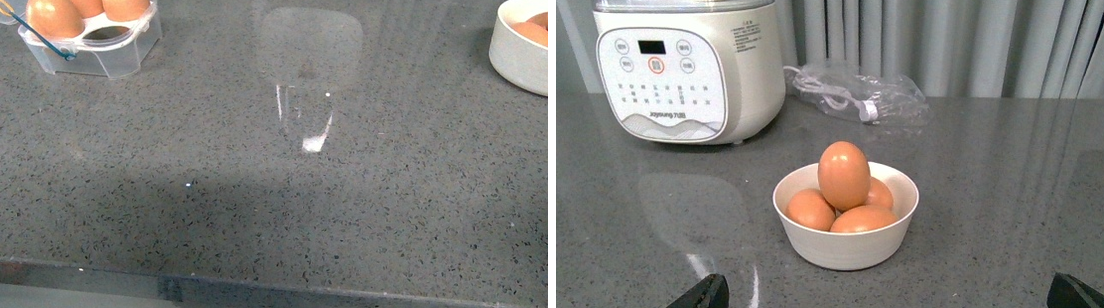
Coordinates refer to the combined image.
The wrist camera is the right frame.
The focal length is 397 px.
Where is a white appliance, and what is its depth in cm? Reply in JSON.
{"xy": [680, 63], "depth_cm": 43.5}
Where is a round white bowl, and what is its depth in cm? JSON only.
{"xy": [846, 245], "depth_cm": 28.5}
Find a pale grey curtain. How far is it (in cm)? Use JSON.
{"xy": [977, 23], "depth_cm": 67.8}
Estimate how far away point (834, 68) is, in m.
0.669
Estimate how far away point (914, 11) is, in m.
0.669
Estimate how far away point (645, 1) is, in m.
0.439
